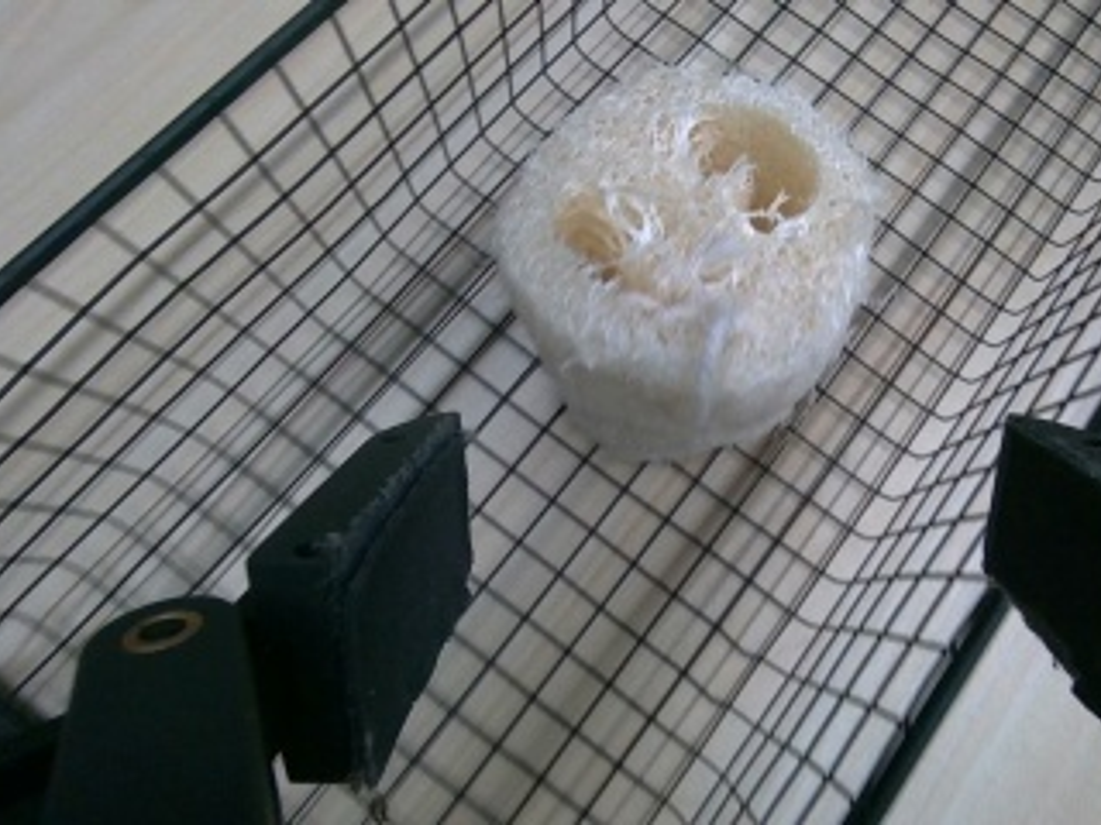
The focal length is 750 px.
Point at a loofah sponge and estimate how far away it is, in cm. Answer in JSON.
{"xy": [686, 249], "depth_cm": 11.4}
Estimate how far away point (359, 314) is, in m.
0.19
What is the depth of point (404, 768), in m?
0.17
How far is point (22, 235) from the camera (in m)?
0.19
